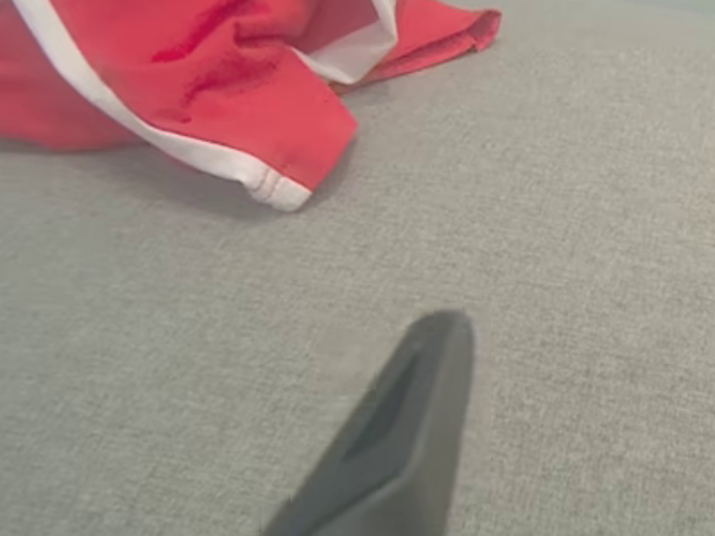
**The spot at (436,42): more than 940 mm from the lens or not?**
no

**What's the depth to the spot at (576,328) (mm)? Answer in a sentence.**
The spot at (576,328) lies at roughly 259 mm from the camera.

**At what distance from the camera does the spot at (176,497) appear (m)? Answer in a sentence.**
The z-distance from the camera to the spot at (176,497) is 0.240 m.

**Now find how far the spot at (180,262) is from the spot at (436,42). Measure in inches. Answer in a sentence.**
Measured point to point, the spot at (436,42) and the spot at (180,262) are 6.8 in apart.

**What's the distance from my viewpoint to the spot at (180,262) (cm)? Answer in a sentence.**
The camera is separated from the spot at (180,262) by 30.8 cm.

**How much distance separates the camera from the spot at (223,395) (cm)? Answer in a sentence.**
Looking through the camera, the spot at (223,395) is about 26.1 cm away.

